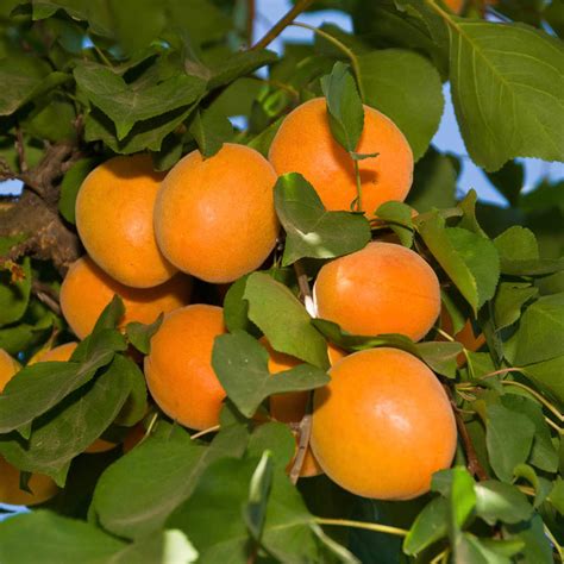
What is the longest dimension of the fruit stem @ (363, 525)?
0.029 metres.
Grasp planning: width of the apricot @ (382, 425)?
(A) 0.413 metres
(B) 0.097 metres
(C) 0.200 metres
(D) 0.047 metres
D
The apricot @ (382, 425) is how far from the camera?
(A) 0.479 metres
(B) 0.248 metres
A
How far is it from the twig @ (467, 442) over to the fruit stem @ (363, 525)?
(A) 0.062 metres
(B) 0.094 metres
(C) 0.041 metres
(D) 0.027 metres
A
